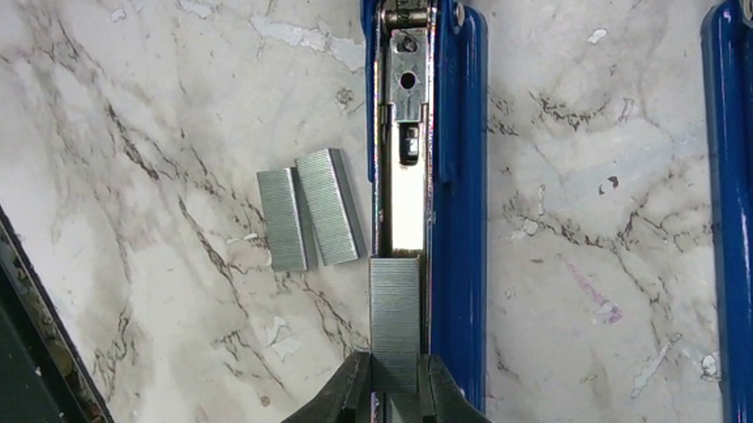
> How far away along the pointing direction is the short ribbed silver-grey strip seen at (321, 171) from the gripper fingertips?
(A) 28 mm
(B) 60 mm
B
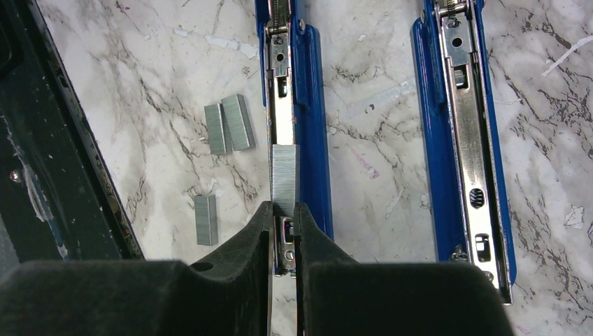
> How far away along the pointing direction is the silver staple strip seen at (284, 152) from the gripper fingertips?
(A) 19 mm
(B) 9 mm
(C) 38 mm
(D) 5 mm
A
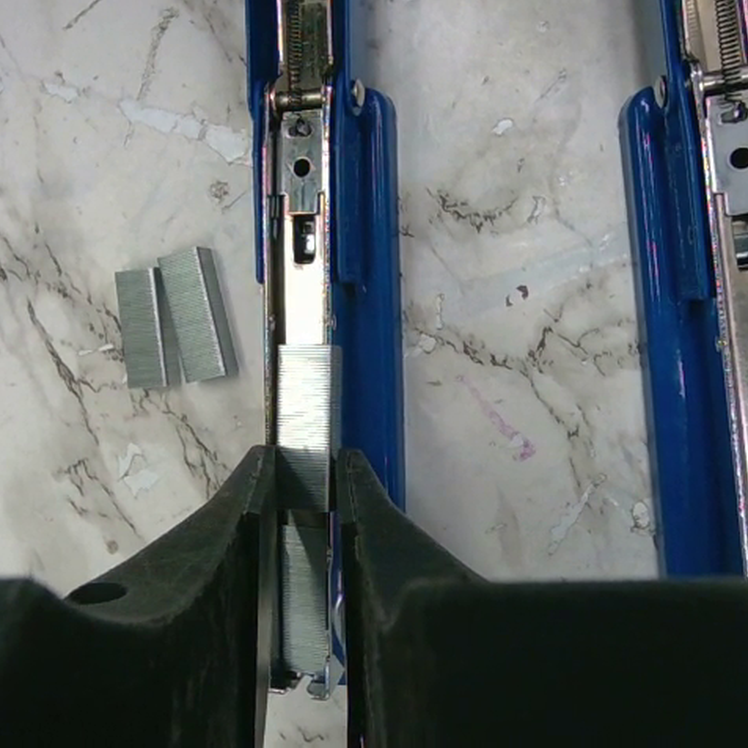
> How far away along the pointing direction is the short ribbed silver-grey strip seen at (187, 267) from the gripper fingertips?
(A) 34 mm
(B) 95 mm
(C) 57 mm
C
